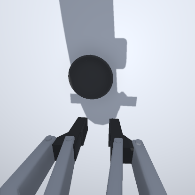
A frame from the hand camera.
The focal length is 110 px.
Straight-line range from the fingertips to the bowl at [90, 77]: 5.2 inches.
